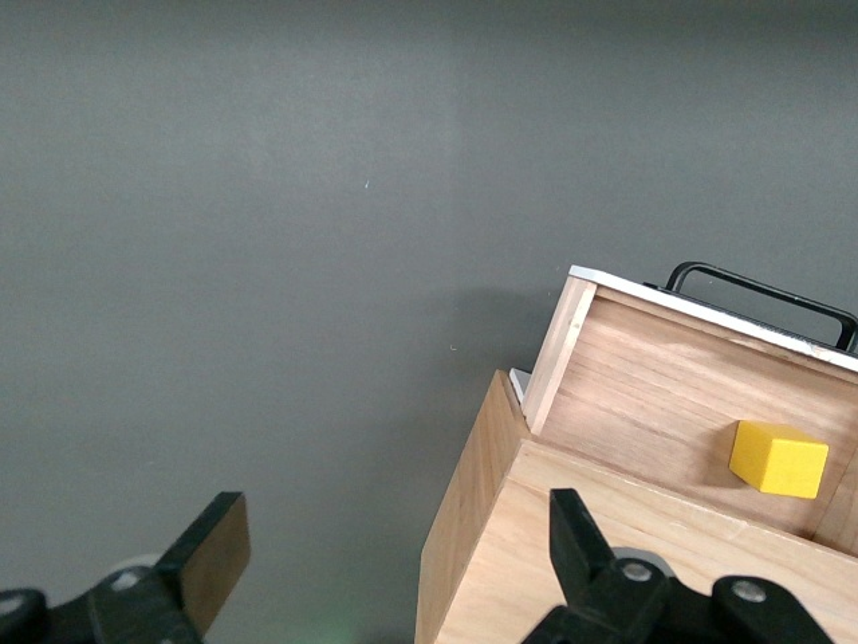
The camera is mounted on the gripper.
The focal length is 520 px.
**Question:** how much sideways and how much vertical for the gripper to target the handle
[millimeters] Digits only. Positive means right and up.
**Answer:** [+298, +65]

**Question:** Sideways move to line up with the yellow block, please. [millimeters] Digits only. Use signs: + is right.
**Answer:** +296

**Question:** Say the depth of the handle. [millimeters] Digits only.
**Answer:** 426

